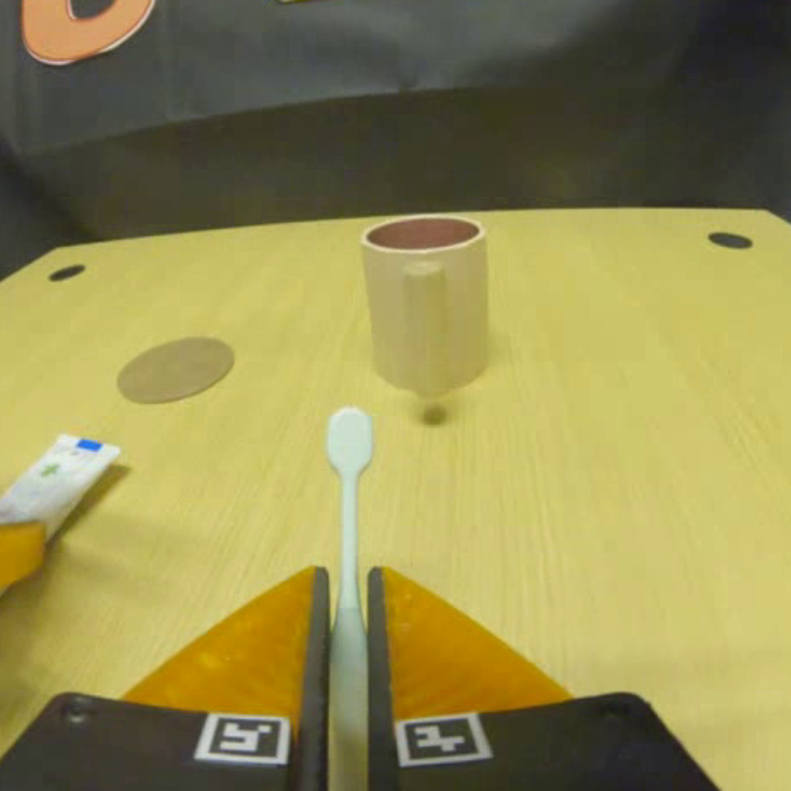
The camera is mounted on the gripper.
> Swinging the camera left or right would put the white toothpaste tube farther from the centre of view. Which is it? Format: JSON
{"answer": "right"}
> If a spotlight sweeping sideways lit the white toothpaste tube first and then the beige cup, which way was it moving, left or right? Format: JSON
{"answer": "right"}
